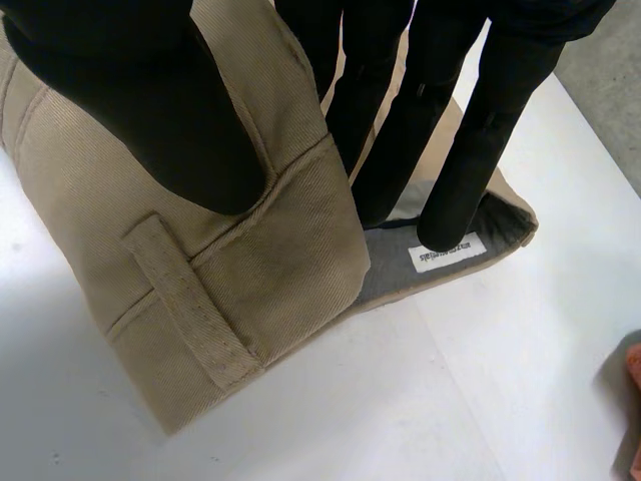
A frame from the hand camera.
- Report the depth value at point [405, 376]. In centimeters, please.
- 23.8 centimeters
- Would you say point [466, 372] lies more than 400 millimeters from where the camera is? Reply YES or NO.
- NO
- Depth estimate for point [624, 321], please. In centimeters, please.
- 36.8 centimeters
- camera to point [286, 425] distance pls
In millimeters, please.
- 203 millimeters
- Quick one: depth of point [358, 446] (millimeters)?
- 213 millimeters
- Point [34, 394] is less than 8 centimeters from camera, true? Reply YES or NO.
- NO
